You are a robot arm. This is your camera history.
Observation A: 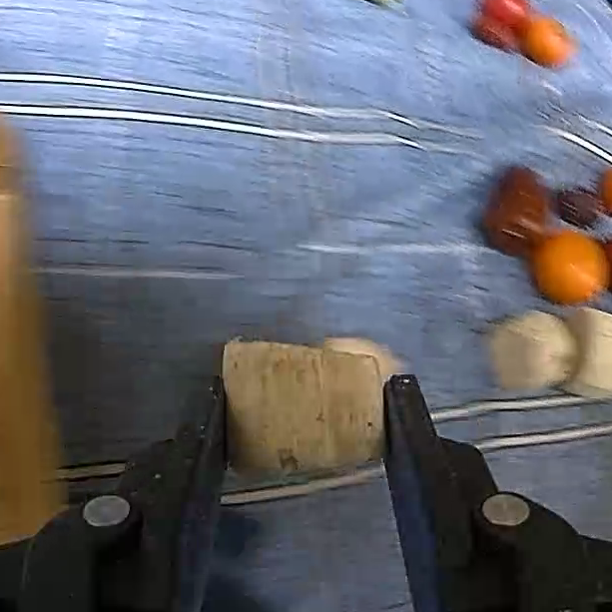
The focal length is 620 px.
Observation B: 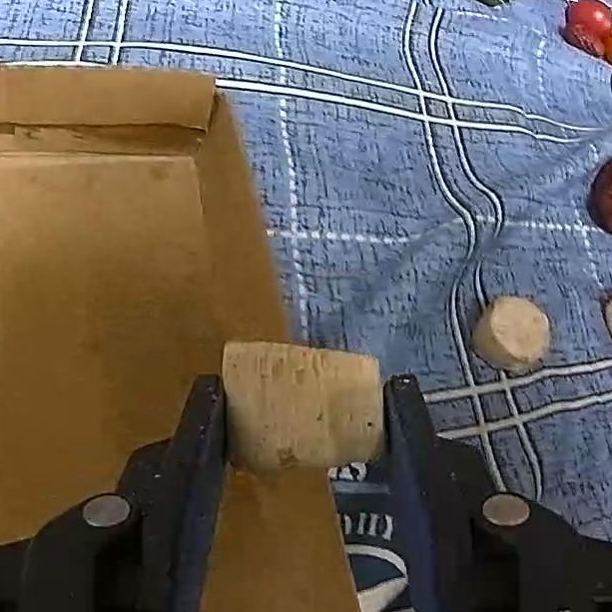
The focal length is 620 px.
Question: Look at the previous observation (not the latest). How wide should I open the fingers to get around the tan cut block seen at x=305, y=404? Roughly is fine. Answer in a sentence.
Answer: From the image, the width of the tan cut block seen at x=305, y=404 is estimated at 0.03 m.

